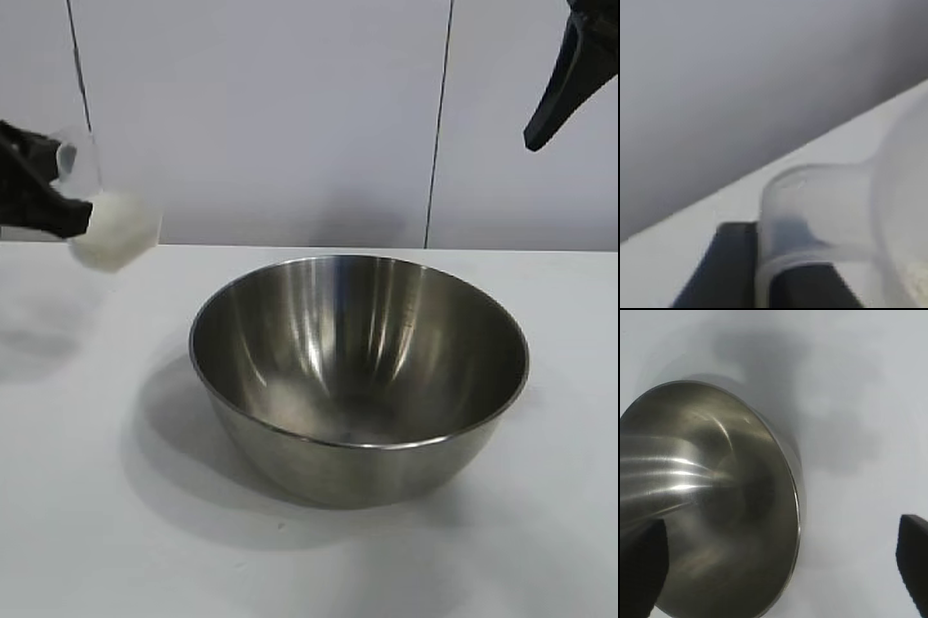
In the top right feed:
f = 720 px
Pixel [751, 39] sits 46.3 centimetres from the camera.
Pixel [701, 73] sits 45.9 centimetres from the camera.
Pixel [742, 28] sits 45.5 centimetres from the camera.
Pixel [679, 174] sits 49.6 centimetres from the camera.
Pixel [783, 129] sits 51.9 centimetres from the camera.
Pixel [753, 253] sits 10.7 centimetres from the camera.
